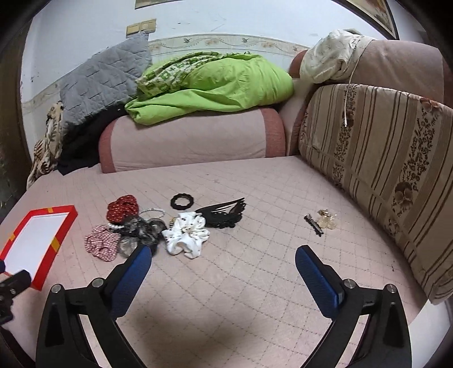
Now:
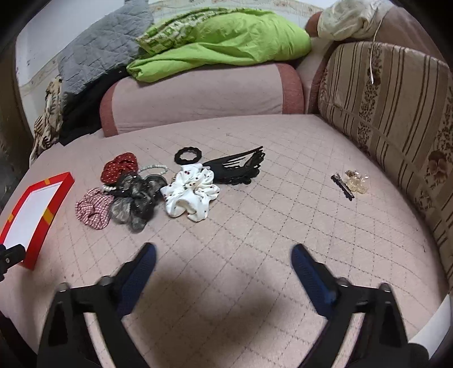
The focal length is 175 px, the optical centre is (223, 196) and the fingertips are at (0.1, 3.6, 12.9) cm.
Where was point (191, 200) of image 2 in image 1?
[188, 242]
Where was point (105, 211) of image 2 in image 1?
[113, 247]
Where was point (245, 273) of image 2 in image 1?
[231, 297]
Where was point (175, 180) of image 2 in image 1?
[174, 225]
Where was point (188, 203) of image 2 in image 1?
[186, 244]
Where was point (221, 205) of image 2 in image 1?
[211, 245]
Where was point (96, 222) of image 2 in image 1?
[106, 255]
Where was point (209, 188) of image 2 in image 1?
[201, 232]
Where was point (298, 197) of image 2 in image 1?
[274, 237]
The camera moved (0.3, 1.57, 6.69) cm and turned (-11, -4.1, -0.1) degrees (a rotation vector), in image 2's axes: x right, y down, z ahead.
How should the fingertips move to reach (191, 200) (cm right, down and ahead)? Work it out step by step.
Same point in image 1: (188, 242)
Lens distortion: too large to triangulate
Estimated depth ~ 21.3 cm
Right of the camera = (x - centre x) * depth / focal length = (191 - 223) * 21.3 / 175 = -3.9 cm
Down from the camera = (y - centre y) * depth / focal length = (200 - 196) * 21.3 / 175 = 0.5 cm
Offset = (right, down, depth) - fingertips = (-3.9, 0.5, 21.3) - (0.1, 3.6, 12.9) = (-4.0, -3.1, 8.4) cm
If I closed now, would that point be between the fingertips? no
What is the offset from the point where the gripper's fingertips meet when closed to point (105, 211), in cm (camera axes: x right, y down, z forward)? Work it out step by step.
Same point in image 1: (113, 247)
Lens distortion: noticeable, but triangulation still works here
Corrected for the turn = (113, 247) rotated by (11, 4.1, 0.1) degrees = (133, 211)
Shift in x = 133 - 105 = 28 px
Pixels from centre = 133 - 223 = -90 px
Depth = (focal length * move right - pixels from centre * move ahead) / shift = (175 * 0.3 - (-90) * 6.69) / 28 = (52.5 - (-602.1)) / 28 = 654.6 / 28 = 23.4 cm
Right of the camera ~ -18.9 cm
Down from the camera ~ 2.5 cm
Offset = (right, down, depth) - fingertips = (-18.9, 2.5, 23.4) - (0.1, 3.6, 12.9) = (-19.0, -1.1, 10.5) cm
If I closed now, would that point be between the fingertips? no
